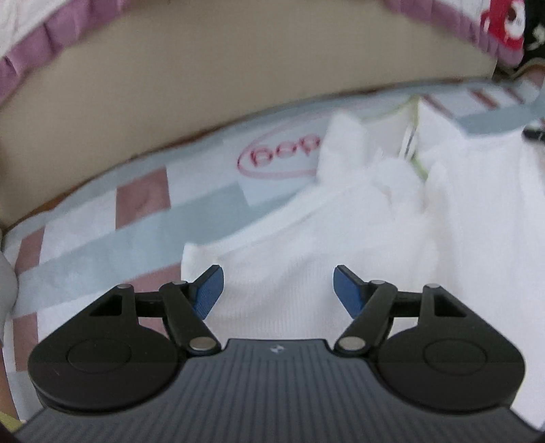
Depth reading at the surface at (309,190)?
22.6 cm

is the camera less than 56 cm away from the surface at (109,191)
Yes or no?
yes

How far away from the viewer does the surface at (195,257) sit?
19.3 cm

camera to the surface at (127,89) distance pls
23.5 cm

